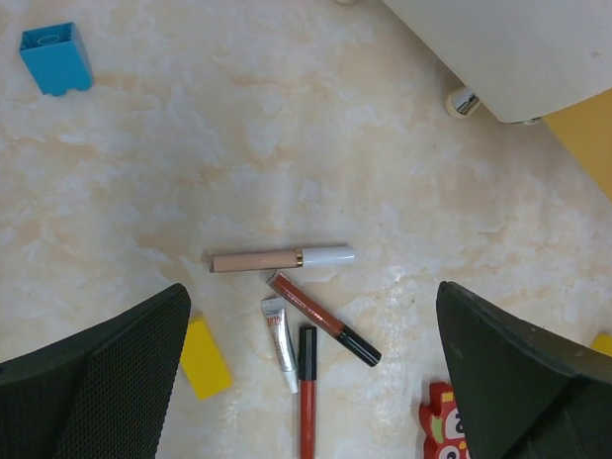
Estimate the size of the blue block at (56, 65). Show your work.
True span ≈ 4.3 cm
Edges: (48, 27), (62, 94)
Span in pixels = √((62 − 48)² + (94 − 27)²) = 68 px
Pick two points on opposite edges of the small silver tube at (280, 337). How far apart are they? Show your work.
True span ≈ 7.2 cm
Edges: (271, 298), (294, 393)
Span in pixels = √((294 − 271)² + (393 − 298)²) = 98 px
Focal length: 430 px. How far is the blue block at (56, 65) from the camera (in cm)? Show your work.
Distance from the camera = focal length × true span / span in pixels = 430 × 4.3 / 68 = 27.2 cm
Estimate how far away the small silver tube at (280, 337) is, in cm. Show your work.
Distance from the camera = focal length × true span / span in pixels = 430 × 7.2 / 98 = 31.6 cm
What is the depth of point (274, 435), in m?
0.32
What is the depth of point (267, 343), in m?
0.32
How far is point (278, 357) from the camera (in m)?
0.32
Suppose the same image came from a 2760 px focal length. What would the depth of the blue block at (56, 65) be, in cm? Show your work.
Distance from the camera = focal length × true span / span in pixels = 2760 × 4.3 / 68 = 174.5 cm
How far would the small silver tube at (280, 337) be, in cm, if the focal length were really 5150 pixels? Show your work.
Distance from the camera = focal length × true span / span in pixels = 5150 × 7.2 / 98 = 378.4 cm
